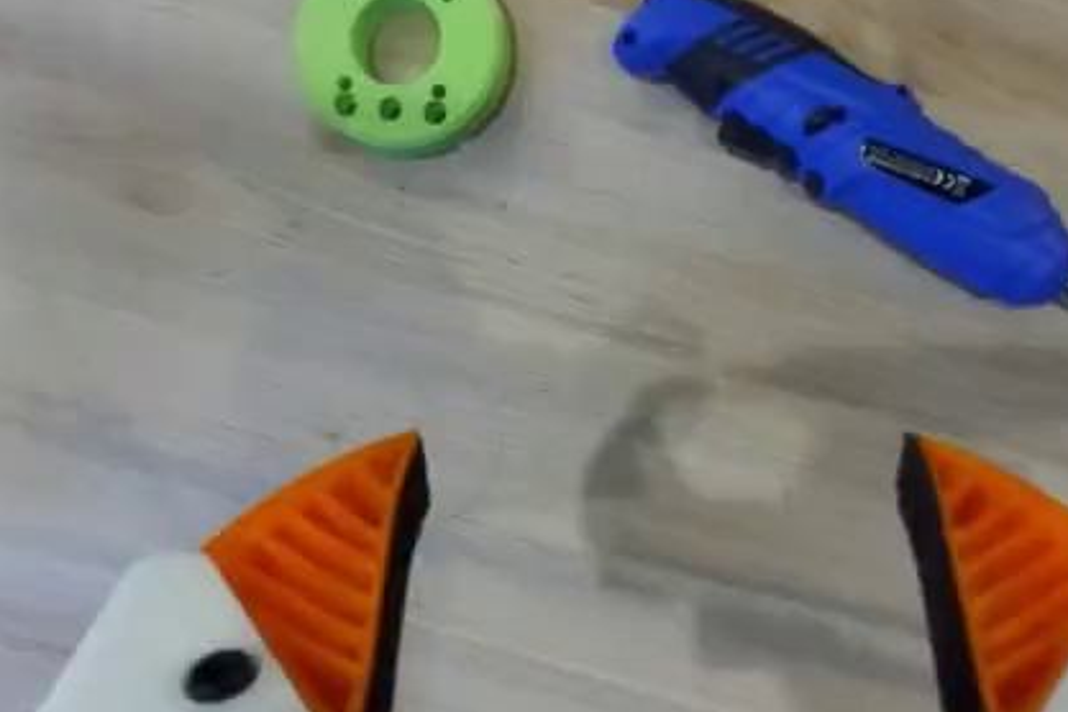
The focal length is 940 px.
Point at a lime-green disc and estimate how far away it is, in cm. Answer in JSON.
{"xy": [413, 119], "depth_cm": 38.7}
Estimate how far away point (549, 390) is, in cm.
41.1
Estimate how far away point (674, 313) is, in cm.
40.7
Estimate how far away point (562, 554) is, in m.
0.414
